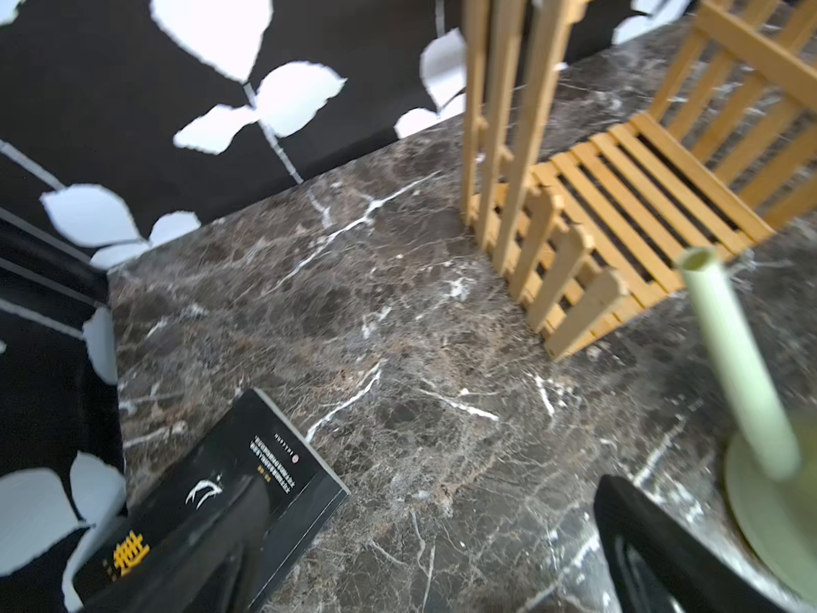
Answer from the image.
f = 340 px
<question>After a 6 in push forward along its pointing axis, is the end effector still shy of the green spout at [731, 361]? Write 1 for yes and 0 for no.</question>
<answer>0</answer>
<question>which way to nudge the arm for the green spout at [731, 361], left or right</question>
<answer>right</answer>
